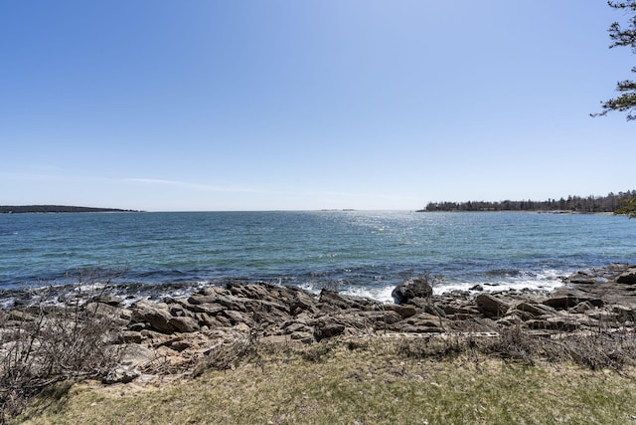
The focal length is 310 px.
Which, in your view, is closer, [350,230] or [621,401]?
[621,401]

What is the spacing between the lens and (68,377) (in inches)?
202

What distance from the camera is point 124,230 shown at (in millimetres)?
57438

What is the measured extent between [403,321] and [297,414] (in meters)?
6.05

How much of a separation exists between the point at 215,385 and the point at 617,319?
36.0 ft

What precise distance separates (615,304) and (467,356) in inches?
451

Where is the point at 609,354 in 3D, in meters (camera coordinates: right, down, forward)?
(5.17, 2.52, 5.45)

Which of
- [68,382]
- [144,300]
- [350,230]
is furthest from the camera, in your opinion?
[350,230]

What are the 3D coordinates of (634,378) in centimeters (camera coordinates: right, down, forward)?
(499, 262, 485)

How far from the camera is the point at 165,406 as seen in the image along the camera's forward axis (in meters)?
4.44

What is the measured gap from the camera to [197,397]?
4.64 metres

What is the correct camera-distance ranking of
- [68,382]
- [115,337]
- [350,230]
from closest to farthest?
[68,382] < [115,337] < [350,230]

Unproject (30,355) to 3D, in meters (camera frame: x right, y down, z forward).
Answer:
(-5.21, 2.59, 5.56)

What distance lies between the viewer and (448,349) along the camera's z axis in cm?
590

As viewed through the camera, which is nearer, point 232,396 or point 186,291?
point 232,396

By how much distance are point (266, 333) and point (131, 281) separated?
16541 millimetres

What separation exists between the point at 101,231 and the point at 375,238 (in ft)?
157

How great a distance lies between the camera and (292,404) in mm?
4449

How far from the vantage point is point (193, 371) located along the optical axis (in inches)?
218

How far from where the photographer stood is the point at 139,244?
121 ft

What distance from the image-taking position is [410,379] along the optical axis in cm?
499

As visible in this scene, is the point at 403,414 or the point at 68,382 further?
the point at 68,382

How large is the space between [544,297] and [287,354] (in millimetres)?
15162
